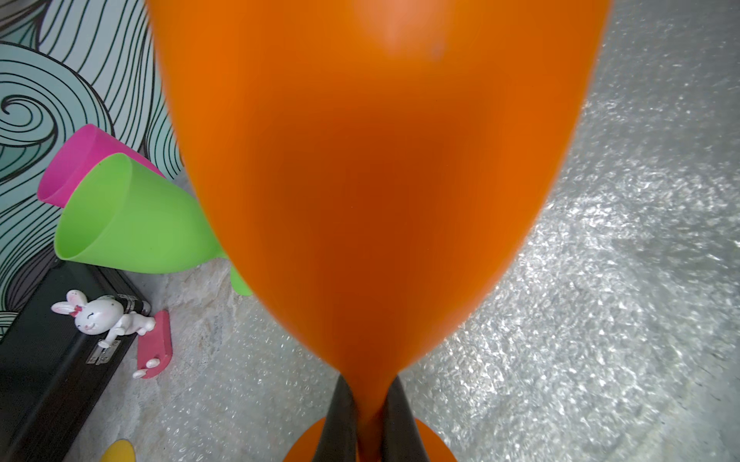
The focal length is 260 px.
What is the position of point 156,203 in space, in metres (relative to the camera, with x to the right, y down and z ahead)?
(-0.158, -0.023, 0.196)

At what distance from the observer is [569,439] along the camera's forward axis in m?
0.17

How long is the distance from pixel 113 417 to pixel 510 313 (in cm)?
49.9

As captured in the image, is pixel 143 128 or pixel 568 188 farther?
pixel 143 128

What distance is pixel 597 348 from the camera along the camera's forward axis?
0.590 ft

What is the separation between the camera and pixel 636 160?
0.677 ft

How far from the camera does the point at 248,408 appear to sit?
271mm

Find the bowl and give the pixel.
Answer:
(372,179)

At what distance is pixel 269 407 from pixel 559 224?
312 mm

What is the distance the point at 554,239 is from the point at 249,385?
32.4 cm

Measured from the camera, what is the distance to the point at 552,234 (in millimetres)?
213

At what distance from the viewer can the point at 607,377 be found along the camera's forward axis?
0.568ft

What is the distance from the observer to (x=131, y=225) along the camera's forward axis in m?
0.18

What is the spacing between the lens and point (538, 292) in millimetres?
204

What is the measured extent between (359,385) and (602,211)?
0.24 metres

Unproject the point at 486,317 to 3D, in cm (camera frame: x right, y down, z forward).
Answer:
(10.0, 6.3, 21.2)

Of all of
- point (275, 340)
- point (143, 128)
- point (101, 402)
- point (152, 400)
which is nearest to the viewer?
point (275, 340)

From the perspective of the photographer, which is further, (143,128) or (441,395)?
(143,128)
